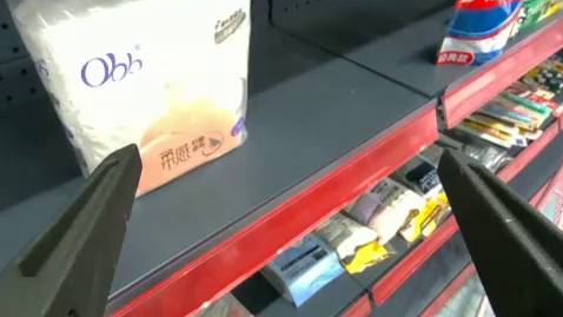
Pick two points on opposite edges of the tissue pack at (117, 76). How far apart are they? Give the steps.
Actual size ≈ 16.0 cm
Opposite edges: (39, 76), (247, 76)
Size in the image = 247 - 39 = 208 px
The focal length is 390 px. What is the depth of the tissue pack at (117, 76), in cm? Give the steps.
Depth = focal length * actual size / size in the image = 390 * 16.0 / 208 = 30.0 cm
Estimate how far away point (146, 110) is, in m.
0.295
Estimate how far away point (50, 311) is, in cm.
7.3
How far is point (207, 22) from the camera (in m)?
0.283
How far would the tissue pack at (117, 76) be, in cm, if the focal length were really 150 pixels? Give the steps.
Depth = focal length * actual size / size in the image = 150 * 16.0 / 208 = 11.5 cm
